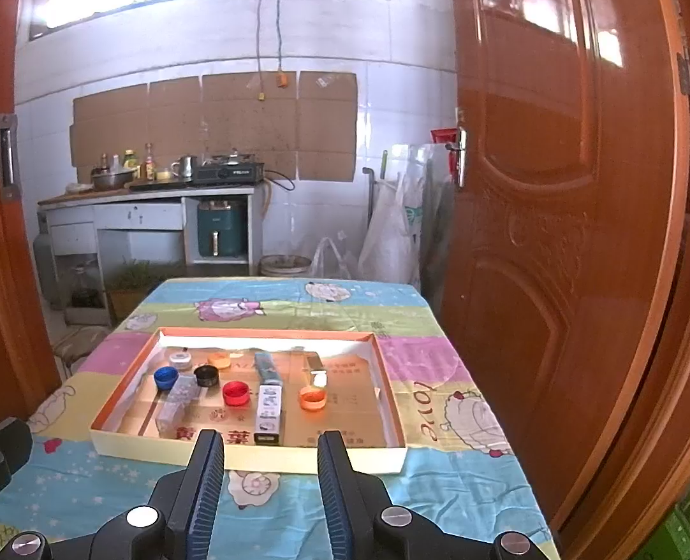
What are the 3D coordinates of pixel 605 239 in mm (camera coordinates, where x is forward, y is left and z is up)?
(540, -429, 83)

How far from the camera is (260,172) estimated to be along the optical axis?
1844mm

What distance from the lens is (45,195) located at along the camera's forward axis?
2082mm

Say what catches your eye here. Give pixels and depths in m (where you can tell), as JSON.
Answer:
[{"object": "white rectangular box", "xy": [268, 407], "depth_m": 0.382}, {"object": "table cover", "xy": [281, 541], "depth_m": 0.247}, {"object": "clear plastic box", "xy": [177, 402]}, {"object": "shallow orange-rimmed cardboard tray", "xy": [393, 407], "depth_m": 0.390}]

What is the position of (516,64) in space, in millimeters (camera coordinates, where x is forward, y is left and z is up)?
(750, -412, 505)

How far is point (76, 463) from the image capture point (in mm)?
280

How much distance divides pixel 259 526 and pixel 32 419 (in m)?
0.294

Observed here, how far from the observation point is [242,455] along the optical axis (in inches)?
12.05

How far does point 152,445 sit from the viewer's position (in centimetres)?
29.9

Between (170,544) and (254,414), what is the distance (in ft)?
1.121

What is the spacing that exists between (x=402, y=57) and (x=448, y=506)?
2.356 meters

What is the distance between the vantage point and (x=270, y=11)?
75.54 inches

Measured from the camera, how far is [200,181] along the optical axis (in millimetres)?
1712

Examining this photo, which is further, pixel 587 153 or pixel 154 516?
pixel 587 153

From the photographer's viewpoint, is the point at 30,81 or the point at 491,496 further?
the point at 30,81

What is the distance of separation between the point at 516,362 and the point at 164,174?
2.076 meters

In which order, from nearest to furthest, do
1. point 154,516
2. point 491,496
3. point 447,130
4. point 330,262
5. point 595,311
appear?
1. point 154,516
2. point 491,496
3. point 595,311
4. point 330,262
5. point 447,130

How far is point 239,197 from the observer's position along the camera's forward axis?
1865 millimetres
